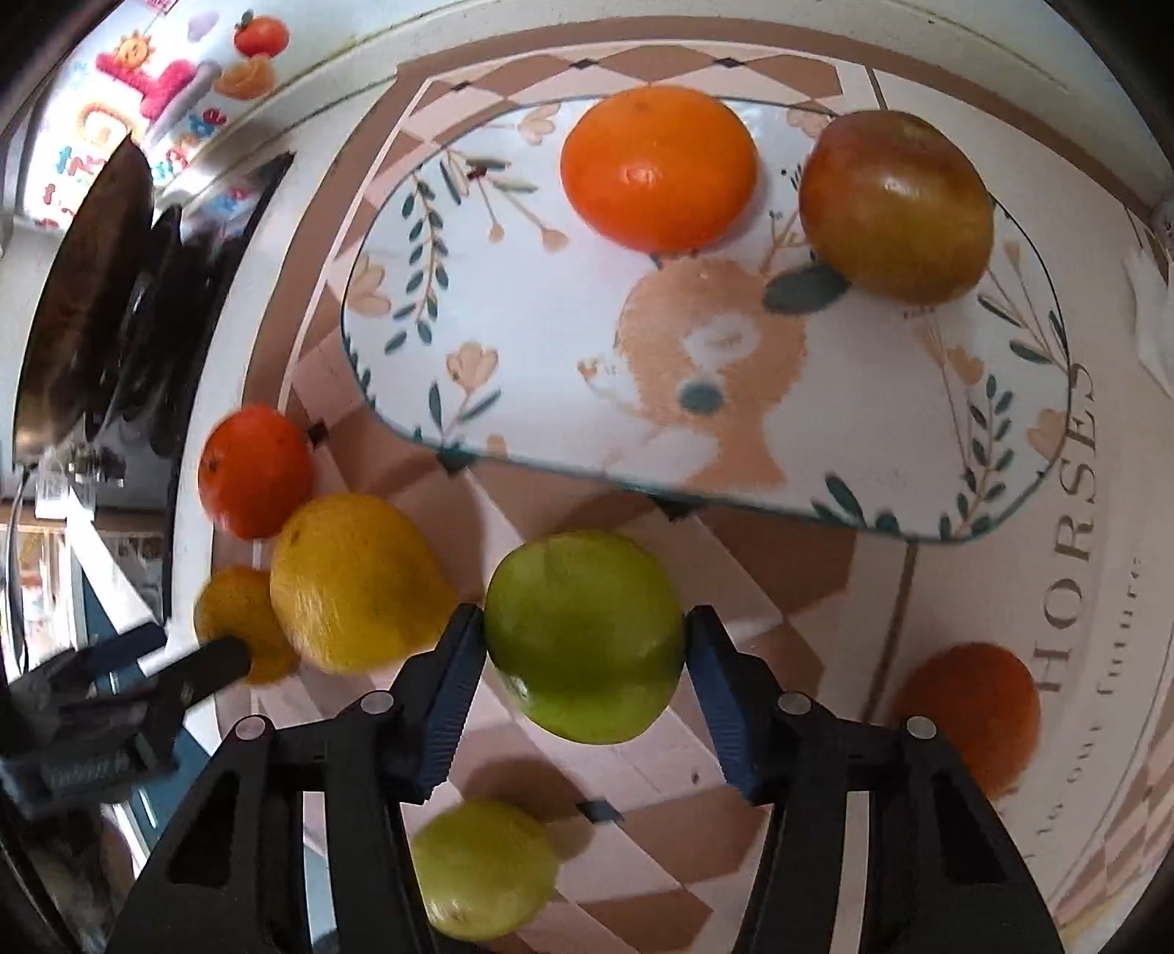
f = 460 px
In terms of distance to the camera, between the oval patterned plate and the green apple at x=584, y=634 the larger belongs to the oval patterned plate.
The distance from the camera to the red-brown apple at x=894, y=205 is 77 millimeters.
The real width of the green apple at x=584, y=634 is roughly 49 millimeters.
